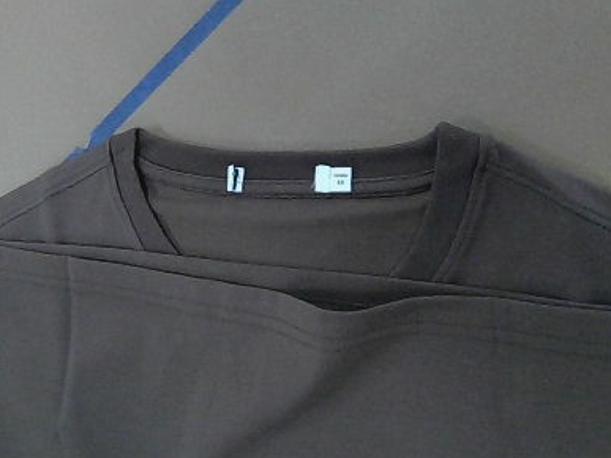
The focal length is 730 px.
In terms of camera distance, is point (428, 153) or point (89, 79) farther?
point (89, 79)

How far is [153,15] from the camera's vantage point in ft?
1.259

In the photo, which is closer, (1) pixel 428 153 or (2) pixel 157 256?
(1) pixel 428 153

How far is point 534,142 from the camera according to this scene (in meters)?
0.318

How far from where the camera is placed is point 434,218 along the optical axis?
0.337 m

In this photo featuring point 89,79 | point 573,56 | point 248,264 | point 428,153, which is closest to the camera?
point 573,56

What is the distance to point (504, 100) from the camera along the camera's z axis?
1.052 feet

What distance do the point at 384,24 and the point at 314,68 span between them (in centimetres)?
4.0

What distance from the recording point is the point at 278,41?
35.9 centimetres

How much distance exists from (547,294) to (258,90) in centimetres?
16.8

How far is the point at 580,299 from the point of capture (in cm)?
32.1

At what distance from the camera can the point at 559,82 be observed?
0.311 metres

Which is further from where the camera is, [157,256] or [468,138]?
[157,256]

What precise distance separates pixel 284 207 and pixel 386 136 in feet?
0.206

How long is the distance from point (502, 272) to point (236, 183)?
0.453 ft

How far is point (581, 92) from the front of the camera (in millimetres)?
308

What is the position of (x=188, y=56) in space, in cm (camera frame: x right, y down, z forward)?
(-6.2, -9.1, 37.9)

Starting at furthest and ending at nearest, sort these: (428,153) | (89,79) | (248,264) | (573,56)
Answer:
(89,79) > (248,264) > (428,153) > (573,56)

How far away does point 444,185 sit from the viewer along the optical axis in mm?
331

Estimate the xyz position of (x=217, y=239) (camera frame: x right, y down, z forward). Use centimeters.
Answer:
(-4.7, 0.5, 38.4)

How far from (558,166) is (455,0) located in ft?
0.283

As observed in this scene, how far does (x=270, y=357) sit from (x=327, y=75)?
0.146 metres

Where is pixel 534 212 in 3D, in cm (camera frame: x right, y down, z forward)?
(10.0, -0.7, 32.0)
